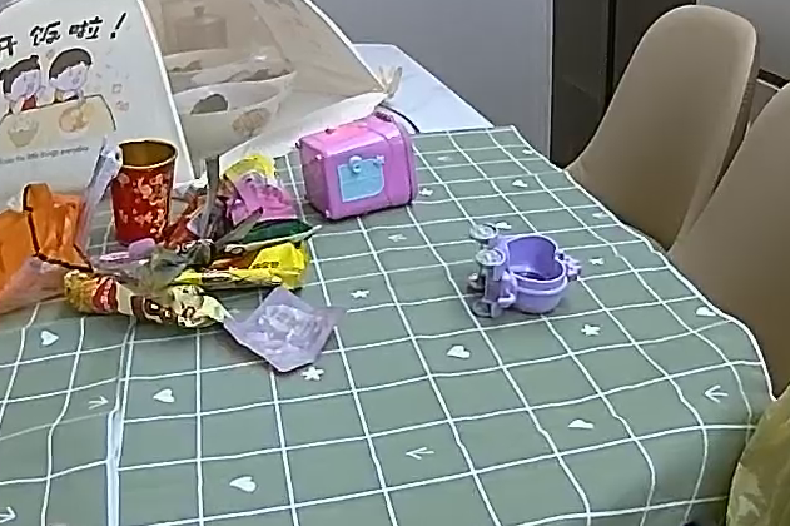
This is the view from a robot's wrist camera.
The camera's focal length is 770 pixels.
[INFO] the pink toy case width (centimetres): 10.4
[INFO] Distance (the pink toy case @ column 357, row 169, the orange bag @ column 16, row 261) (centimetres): 31.3
